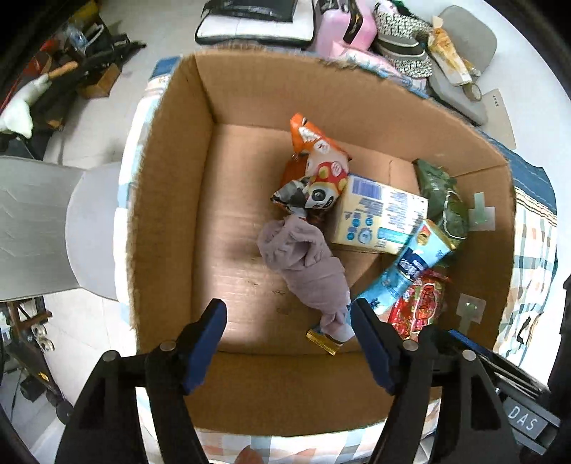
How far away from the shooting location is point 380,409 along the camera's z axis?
0.416 ft

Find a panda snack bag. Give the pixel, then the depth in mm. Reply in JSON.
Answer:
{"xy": [317, 171], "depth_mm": 153}

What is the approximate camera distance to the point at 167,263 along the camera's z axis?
13.9 cm

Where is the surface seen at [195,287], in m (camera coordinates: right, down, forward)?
(-0.087, 0.044, 0.195)

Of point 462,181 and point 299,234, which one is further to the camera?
point 462,181

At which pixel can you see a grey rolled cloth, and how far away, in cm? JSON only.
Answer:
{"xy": [306, 264], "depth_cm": 16.4}

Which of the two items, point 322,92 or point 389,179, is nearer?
point 322,92

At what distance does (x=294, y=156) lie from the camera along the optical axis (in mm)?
186

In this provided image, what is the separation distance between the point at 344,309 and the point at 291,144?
16.5cm

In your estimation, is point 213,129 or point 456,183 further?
point 456,183

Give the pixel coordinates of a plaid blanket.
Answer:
(535,243)

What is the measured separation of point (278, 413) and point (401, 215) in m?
0.192

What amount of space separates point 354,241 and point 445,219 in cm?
11.6

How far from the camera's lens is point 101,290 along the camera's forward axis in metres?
0.468

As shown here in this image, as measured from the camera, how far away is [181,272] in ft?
0.547

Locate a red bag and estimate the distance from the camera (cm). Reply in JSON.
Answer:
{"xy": [417, 303], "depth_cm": 19.6}

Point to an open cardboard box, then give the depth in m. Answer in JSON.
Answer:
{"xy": [171, 199], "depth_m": 0.134}

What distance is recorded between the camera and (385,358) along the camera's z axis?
0.064 m

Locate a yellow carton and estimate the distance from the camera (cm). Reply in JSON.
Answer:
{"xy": [378, 217], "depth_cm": 17.5}

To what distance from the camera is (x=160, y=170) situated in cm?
11.1

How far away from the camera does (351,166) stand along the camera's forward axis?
0.215 m

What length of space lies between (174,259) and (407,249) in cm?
19.1

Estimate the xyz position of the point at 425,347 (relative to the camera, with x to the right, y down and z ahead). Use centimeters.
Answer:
(5.3, 4.0, 6.4)
